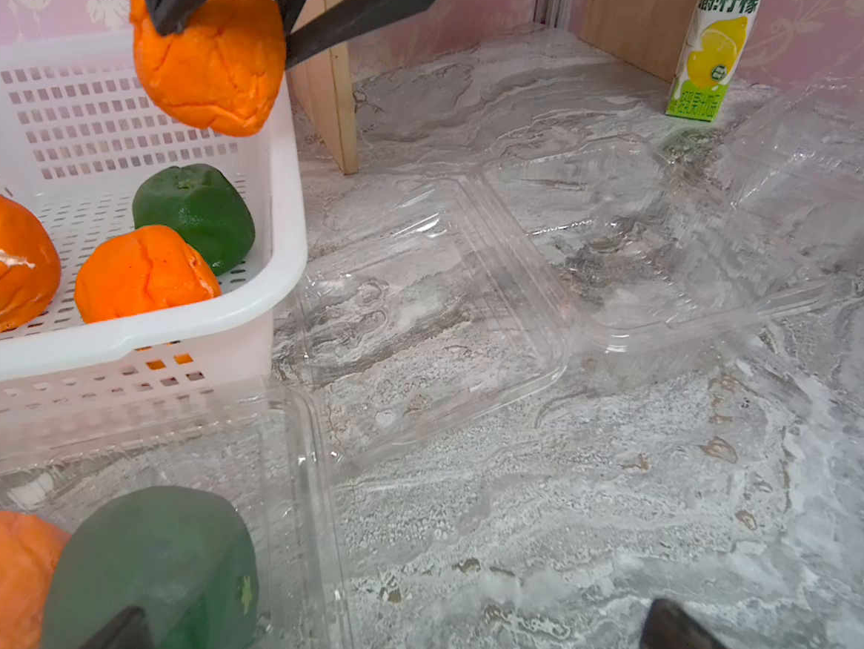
Query: If a tag for the gripper must sit beside it facing away from the boxed green fruit at pixel (162, 569), should it go on the gripper's left or right side?
Result: Right
Query: Suppose a grasp at the current spot misses the boxed green fruit at pixel (162, 569). Seen from the camera, which side of the empty grasp is the boxed green fruit at pixel (162, 569) on, right or left?
Result: Left
